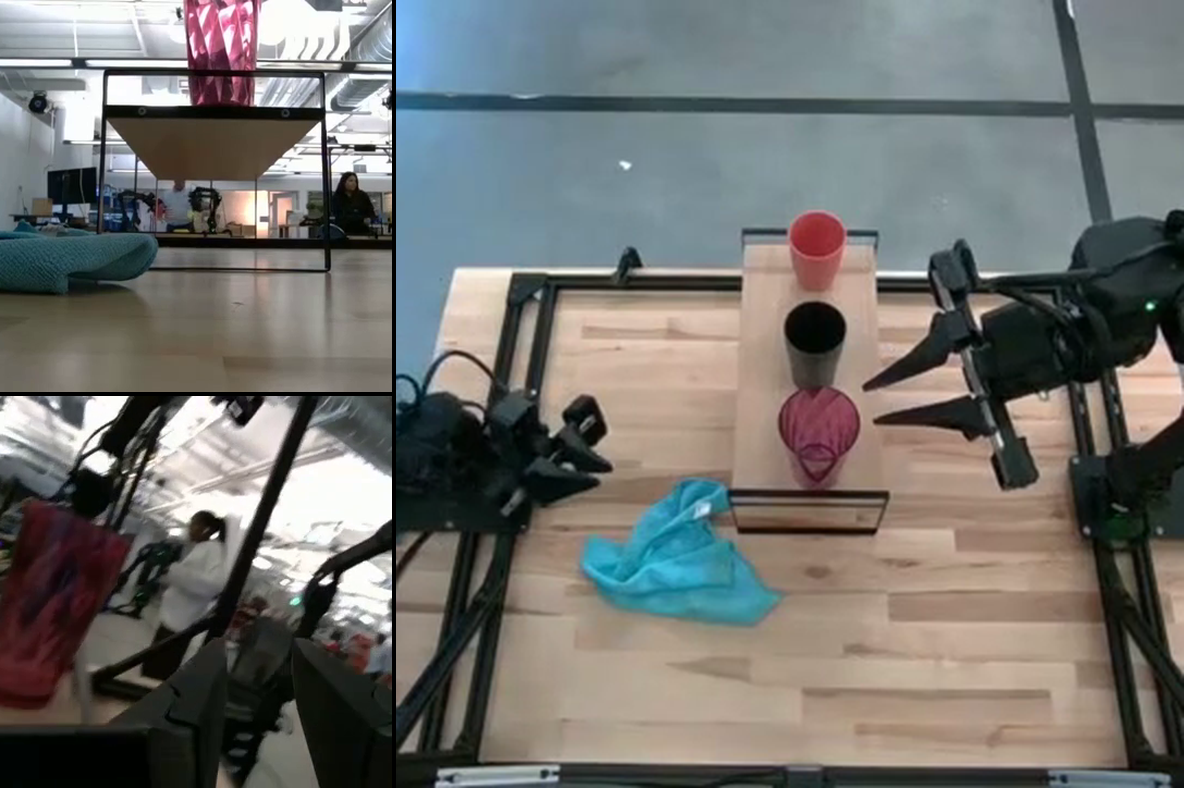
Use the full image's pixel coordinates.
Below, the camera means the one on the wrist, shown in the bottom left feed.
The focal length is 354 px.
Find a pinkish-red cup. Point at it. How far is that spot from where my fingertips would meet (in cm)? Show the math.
Where the fingertips would meet: at (266, 656), depth: about 11.0 cm
Pinkish-red cup: at (47, 603), depth: about 27.0 cm
Forward = object depth - fingertip depth = 27.0 - 11.0 = 16.0 cm
Right of the fingertips: about -15.3 cm
Down from the fingertips: about -1.2 cm
Total distance = sqrt(forward^2 + right^2 + down^2) = sqrt(16.0^2 + (-15.3)^2 + (-1.2)^2) = 22.2 cm
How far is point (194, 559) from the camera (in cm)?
251.5
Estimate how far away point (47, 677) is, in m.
0.281
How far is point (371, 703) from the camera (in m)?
0.066
